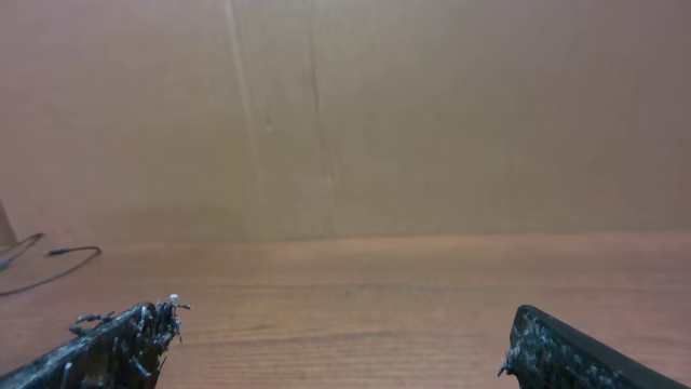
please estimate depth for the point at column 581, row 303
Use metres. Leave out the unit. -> 0.406
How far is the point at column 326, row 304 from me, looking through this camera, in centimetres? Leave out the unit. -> 47.2
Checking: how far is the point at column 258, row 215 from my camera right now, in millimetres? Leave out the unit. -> 696
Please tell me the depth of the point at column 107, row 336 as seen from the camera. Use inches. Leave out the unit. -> 2.8
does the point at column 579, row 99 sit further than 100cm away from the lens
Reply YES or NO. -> NO.
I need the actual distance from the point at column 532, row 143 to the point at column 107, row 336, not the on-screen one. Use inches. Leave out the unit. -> 23.9
